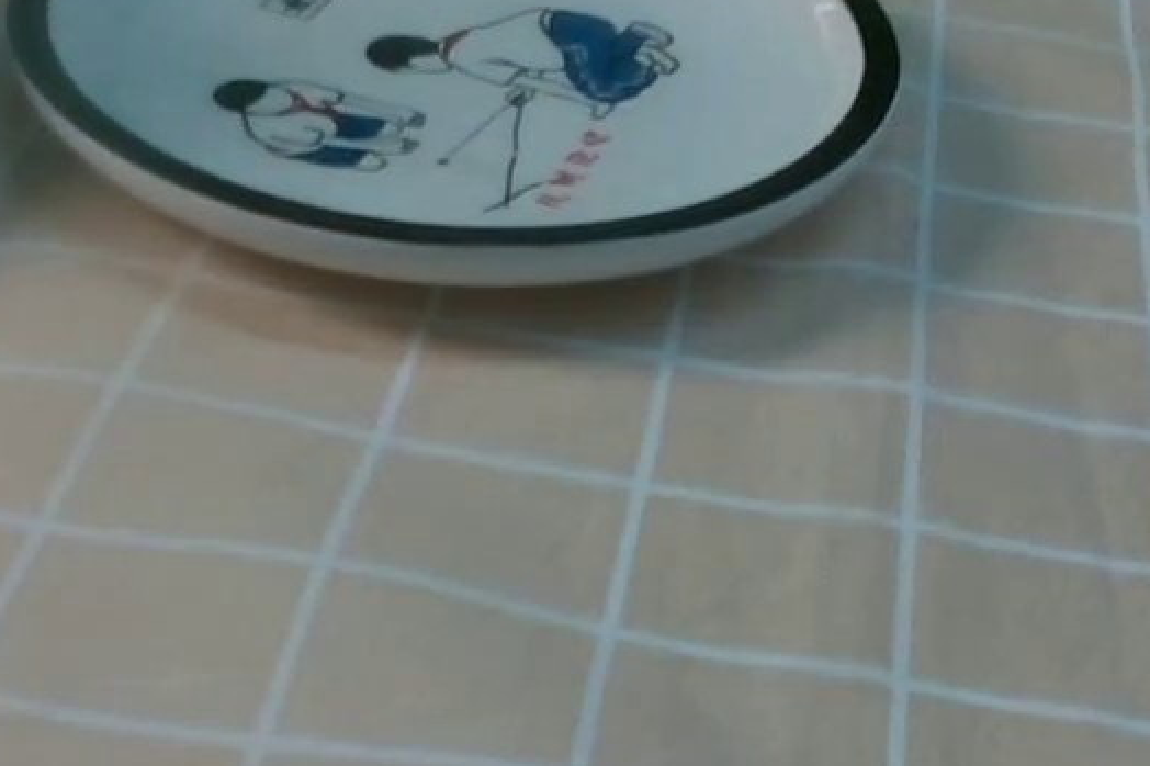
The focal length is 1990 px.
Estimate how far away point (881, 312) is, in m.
0.41
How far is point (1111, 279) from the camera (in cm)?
42.6
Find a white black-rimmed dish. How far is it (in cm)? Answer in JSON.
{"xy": [448, 60], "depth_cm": 46.2}
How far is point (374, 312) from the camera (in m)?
0.39
